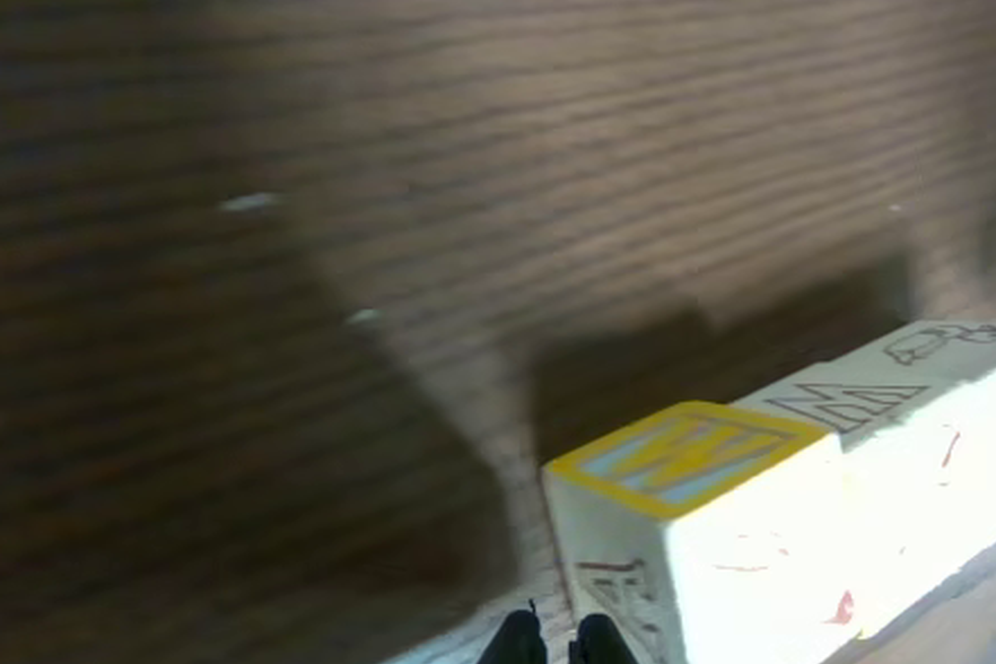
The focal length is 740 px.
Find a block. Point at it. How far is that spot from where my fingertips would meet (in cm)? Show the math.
Where the fingertips would meet: pixel (551, 651), depth ≈ 9.5 cm
Block: pixel (696, 502), depth ≈ 8.5 cm
Ahead = object depth − fingertip depth = 8.5 − 9.5 = -1.0 cm
Right of the fingertips ≈ 1.7 cm
Down from the fingertips ≈ -2.1 cm
Straight-line distance = √(ahead² + right² + down²) = √((-1.0)² + 1.7² + (-2.1)²) = 2.9 cm
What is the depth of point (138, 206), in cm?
7.6
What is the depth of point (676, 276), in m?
0.12
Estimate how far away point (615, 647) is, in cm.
8.1
